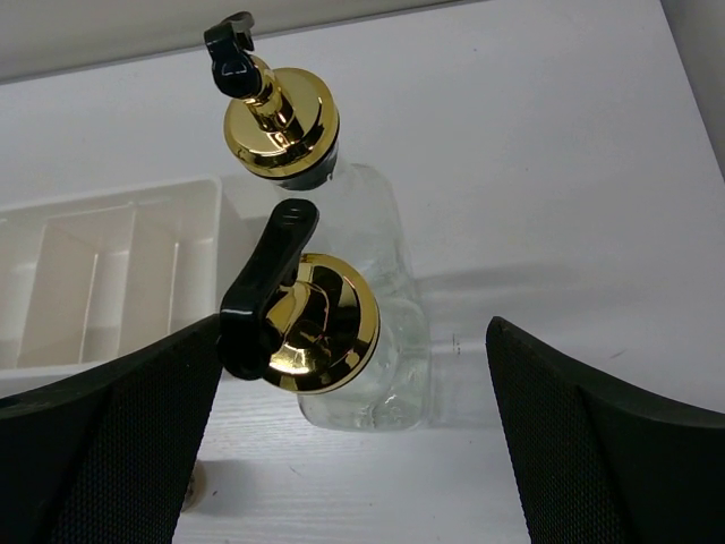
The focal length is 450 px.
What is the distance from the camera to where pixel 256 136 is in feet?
0.42

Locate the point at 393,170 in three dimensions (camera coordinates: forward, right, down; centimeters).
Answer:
(41.9, 2.0, -9.2)

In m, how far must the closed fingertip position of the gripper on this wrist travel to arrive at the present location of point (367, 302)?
0.04

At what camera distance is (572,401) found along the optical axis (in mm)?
85

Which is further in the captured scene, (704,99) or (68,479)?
(704,99)

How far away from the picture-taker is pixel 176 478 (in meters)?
0.11

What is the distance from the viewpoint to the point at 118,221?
38.4 cm

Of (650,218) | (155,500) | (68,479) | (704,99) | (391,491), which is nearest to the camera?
(68,479)

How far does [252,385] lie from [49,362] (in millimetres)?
169

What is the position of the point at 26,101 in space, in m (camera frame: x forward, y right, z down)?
(0.534, -0.420, -0.203)

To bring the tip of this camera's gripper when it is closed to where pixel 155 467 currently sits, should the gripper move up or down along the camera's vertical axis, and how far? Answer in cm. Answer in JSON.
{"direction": "down", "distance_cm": 2.7}

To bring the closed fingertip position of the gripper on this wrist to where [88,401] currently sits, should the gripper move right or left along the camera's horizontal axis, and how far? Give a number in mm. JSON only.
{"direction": "left", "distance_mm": 45}

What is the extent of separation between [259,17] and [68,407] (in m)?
0.54

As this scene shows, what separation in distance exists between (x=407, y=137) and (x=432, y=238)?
109mm

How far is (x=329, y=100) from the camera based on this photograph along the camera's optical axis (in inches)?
5.18

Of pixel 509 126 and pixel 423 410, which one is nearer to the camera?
pixel 423 410

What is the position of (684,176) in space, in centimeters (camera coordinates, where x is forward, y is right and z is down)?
(37.1, 26.3, -7.8)

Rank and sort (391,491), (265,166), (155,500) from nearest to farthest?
1. (155,500)
2. (265,166)
3. (391,491)

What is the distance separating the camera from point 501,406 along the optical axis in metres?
0.13

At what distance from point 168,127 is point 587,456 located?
1.694 ft

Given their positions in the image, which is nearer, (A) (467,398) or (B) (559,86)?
(A) (467,398)

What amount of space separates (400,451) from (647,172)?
0.31 meters

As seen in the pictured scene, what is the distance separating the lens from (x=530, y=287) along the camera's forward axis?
1.186 feet

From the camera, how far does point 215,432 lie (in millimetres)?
365

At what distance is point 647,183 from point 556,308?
0.14m

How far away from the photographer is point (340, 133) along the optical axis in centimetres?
44.2

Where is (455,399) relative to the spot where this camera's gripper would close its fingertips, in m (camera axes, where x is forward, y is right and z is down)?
(0.194, 0.070, 0.082)
